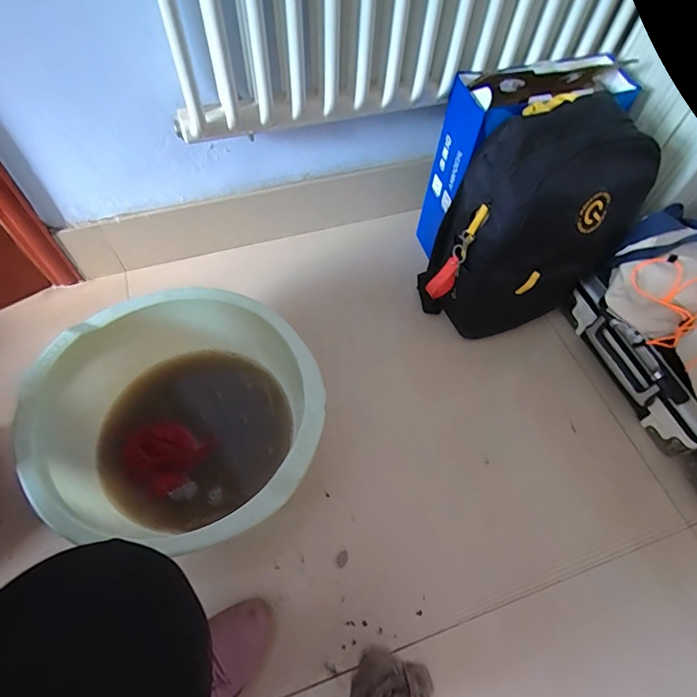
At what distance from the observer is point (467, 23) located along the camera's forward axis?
2.050 ft

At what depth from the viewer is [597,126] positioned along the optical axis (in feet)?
1.948

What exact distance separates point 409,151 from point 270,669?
0.902m

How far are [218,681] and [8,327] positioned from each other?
67.7 cm

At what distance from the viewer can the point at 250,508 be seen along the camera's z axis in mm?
519

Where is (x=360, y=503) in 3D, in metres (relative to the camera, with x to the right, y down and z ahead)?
(0.019, 0.243, 0.685)

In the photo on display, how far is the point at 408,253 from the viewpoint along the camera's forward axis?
38.99 inches

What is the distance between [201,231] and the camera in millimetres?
858

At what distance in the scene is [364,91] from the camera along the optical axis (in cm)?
66.2

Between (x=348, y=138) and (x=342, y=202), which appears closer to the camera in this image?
(x=348, y=138)

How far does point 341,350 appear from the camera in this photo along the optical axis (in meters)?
1.067

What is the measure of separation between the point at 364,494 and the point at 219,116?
2.003 ft

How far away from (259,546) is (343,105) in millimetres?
674

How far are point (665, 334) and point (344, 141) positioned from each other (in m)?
0.641

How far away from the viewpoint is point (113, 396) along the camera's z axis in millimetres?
664

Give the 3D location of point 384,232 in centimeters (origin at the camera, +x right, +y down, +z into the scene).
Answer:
(8.1, -26.0, 98.0)

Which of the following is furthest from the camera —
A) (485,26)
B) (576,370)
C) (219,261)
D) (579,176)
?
(219,261)

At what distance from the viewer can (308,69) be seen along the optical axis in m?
0.618

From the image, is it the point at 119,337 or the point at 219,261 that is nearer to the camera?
the point at 119,337

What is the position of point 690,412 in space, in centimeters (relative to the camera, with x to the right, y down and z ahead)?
(51.5, 9.6, 65.7)

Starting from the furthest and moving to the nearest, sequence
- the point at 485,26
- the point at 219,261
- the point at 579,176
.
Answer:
the point at 219,261
the point at 485,26
the point at 579,176

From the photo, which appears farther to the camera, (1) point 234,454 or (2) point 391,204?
(2) point 391,204

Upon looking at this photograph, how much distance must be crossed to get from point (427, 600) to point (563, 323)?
55.7 centimetres
